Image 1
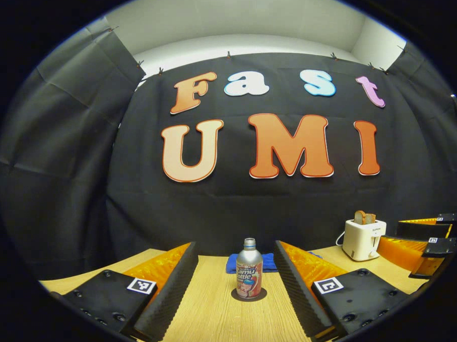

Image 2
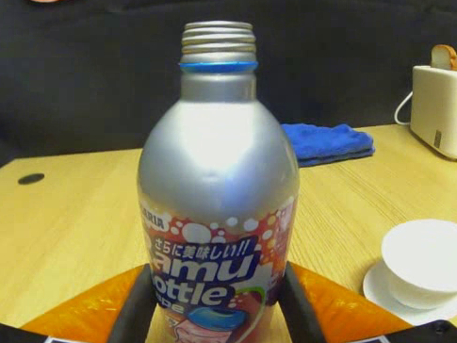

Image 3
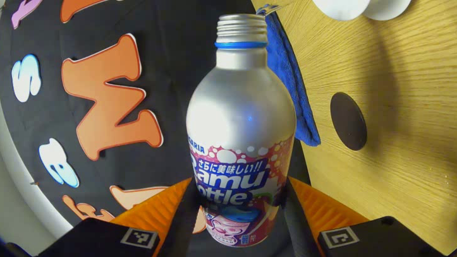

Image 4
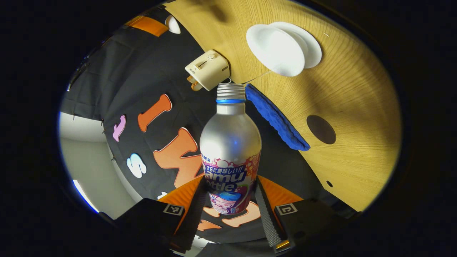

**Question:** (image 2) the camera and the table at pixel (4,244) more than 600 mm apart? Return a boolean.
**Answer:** false

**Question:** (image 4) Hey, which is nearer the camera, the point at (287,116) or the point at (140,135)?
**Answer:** the point at (287,116)

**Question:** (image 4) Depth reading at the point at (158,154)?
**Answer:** 567 mm

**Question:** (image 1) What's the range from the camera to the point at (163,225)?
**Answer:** 609 mm

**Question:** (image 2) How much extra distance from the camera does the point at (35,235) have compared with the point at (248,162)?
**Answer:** 199 mm

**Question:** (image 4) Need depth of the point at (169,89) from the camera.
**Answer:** 594 mm

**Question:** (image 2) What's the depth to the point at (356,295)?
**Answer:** 107 mm

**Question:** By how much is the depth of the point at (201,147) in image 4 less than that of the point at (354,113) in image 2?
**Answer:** 468 mm

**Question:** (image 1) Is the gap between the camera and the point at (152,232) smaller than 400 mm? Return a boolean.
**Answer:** false

